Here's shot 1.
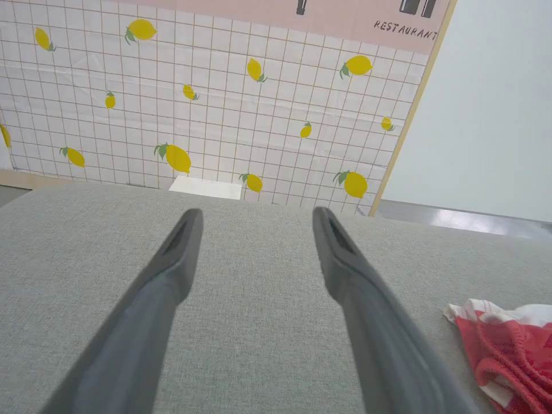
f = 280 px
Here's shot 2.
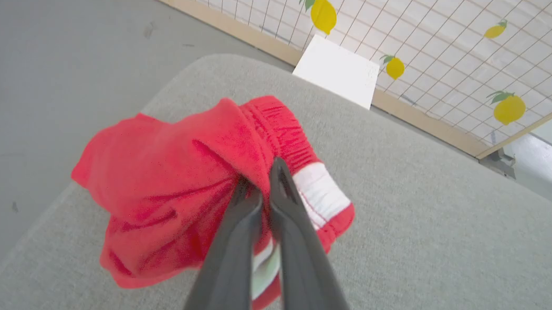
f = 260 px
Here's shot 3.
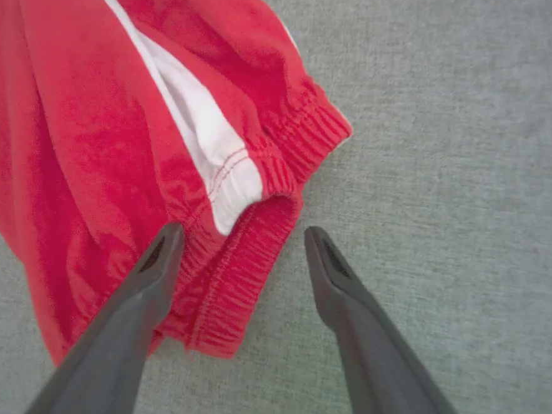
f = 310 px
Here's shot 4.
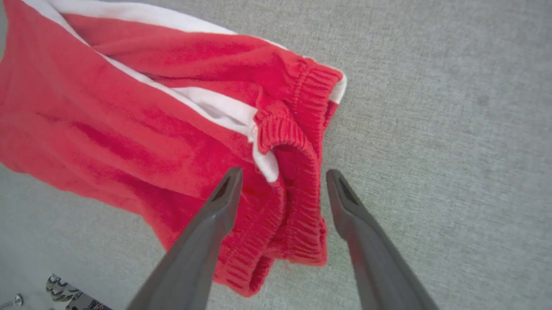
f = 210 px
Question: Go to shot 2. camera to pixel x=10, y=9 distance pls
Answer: 27.4 in

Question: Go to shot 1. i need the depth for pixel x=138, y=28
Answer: 26.5 in

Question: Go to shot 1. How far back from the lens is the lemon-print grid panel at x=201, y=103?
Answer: 30.9 in

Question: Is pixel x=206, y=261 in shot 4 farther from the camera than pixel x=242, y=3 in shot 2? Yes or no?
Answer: No

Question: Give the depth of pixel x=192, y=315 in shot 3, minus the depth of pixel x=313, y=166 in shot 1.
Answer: -31.4 in

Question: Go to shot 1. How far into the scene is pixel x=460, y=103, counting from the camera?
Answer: 40.2 in

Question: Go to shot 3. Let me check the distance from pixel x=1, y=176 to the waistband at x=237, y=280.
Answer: 4.7 in

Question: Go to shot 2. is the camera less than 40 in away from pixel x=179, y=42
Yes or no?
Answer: Yes

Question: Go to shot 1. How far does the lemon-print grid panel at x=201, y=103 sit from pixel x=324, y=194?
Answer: 19.3 in

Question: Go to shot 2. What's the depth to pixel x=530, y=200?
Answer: 13.5 in

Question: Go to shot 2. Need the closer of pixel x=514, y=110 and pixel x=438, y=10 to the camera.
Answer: Pixel x=438, y=10

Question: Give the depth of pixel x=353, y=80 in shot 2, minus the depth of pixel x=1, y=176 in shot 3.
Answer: 23.1 in

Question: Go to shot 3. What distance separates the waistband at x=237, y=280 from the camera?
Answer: 4.4 in

